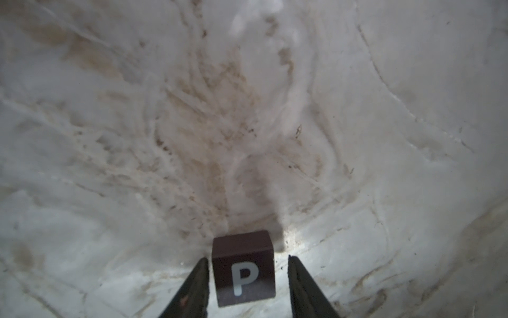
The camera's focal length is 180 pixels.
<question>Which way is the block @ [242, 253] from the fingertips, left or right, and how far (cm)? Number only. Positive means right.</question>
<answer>-0.4</answer>
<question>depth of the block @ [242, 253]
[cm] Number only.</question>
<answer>8.4</answer>
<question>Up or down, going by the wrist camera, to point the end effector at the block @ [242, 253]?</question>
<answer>up</answer>
